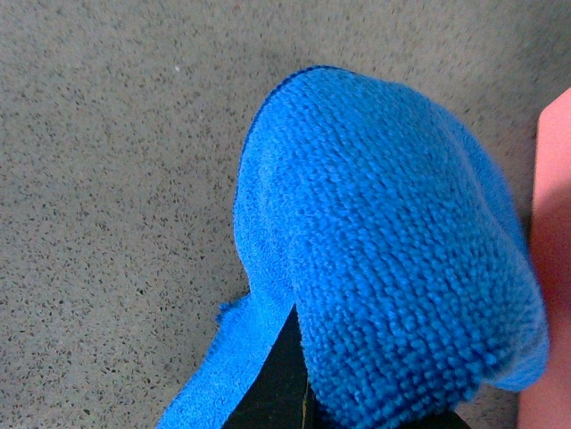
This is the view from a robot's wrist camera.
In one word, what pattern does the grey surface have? Speckled
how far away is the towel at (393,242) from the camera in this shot About 6.0cm.
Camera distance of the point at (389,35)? The depth is 24.9cm.
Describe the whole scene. A crumpled blue cloth is bunched up over a grey, speckled surface, with dark gripper parts partly hidden at the bottom. Part of a pinkish-red object shows along the right edge.
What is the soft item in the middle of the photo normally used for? It looks like a cloth or towel, which is normally used for wiping or drying things.
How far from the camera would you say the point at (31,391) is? The camera is 21.0cm from the point at (31,391).
